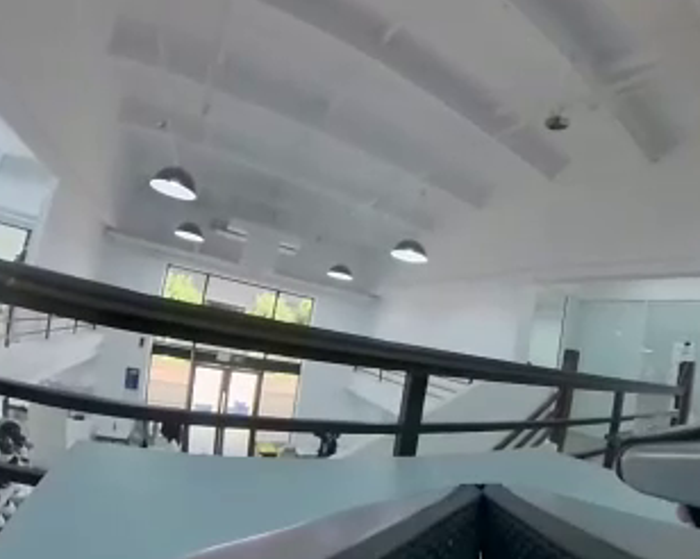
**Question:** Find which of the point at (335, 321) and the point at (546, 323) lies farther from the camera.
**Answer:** The point at (335, 321).

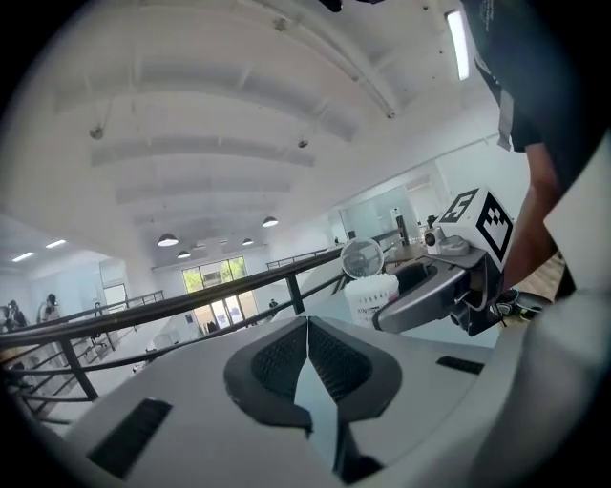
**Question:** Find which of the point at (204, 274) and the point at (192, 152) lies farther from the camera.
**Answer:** The point at (204, 274).

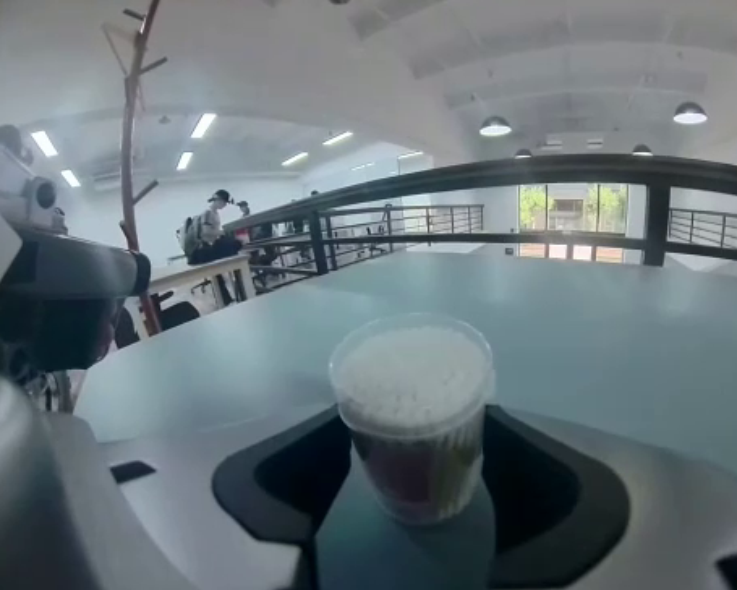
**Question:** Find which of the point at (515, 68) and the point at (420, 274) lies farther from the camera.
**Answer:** The point at (515, 68).

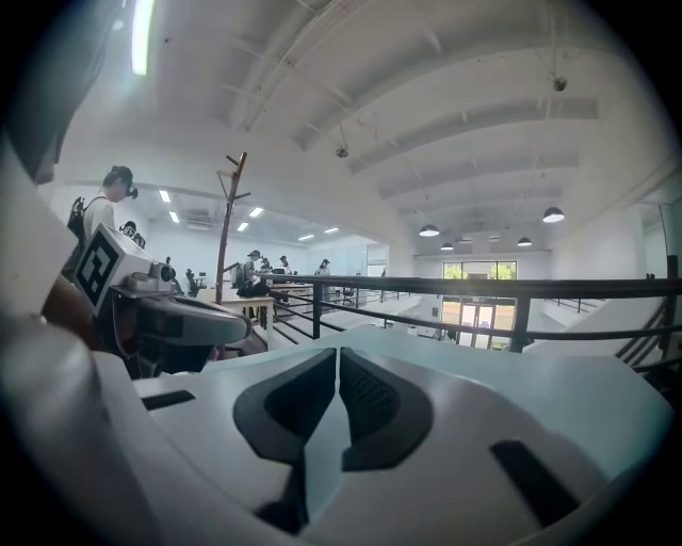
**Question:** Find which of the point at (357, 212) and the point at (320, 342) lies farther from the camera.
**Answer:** The point at (357, 212).

